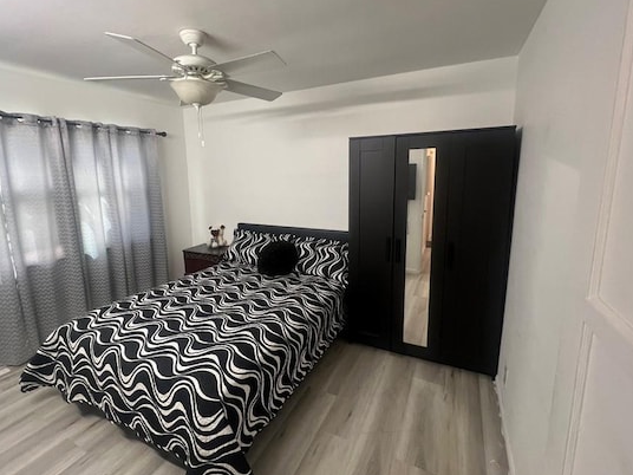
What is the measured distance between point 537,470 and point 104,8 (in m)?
2.68

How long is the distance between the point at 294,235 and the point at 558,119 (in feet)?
8.08

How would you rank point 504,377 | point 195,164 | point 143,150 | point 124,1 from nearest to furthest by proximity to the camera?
point 124,1 < point 504,377 < point 143,150 < point 195,164

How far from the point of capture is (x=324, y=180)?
10.4 ft

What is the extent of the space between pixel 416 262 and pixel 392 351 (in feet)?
2.67

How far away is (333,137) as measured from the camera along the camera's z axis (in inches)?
121

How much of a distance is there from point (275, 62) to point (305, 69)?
0.39 meters

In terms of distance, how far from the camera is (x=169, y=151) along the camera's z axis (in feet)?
12.0

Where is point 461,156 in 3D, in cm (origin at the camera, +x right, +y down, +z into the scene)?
(99, -56, 214)

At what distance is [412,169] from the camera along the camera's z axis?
7.59ft

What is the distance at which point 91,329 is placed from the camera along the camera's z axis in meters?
1.88

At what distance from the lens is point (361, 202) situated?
8.21 ft

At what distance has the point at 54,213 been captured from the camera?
2566 millimetres

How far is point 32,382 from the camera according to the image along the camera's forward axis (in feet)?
6.63

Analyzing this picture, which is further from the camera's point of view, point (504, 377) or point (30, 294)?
point (30, 294)

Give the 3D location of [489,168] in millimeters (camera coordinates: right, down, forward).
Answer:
(1142, -468, 2089)

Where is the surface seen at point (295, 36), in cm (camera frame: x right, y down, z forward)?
(-14, -127, 187)

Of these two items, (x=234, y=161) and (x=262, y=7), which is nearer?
(x=262, y=7)

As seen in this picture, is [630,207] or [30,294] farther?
[30,294]

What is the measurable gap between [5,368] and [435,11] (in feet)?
13.0

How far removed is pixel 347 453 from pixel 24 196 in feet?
9.98

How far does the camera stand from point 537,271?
1429mm

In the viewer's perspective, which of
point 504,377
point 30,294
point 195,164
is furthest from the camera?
point 195,164
